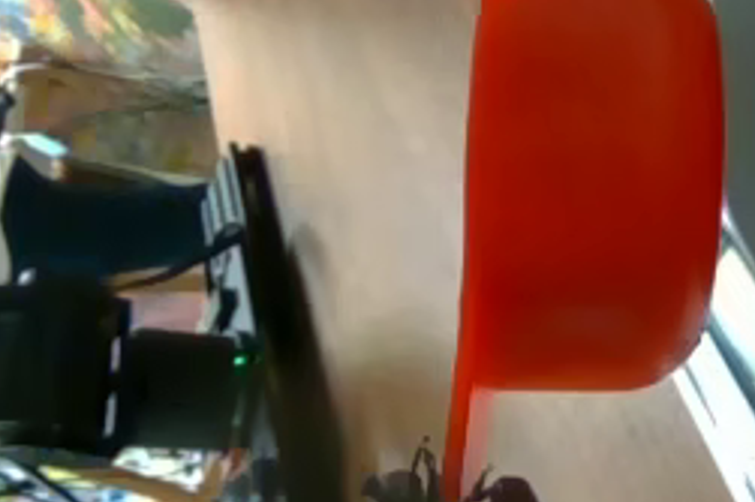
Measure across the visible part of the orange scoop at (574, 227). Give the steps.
Real size ~ 2.5 cm
Edges: (468, 220), (717, 237)
Apparent size = sqrt((717 - 468)**2 + (237 - 220)**2) = 250 px
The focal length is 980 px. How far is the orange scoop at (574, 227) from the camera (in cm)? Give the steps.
Distance = focal length * real size / apparent size = 980 * 2.5 / 250 = 9.8 cm
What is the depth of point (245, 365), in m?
0.519
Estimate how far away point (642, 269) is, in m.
0.099
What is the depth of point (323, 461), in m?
0.492
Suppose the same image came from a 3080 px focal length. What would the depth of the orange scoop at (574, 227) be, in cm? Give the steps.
Distance = focal length * real size / apparent size = 3080 * 2.5 / 250 = 30.8 cm
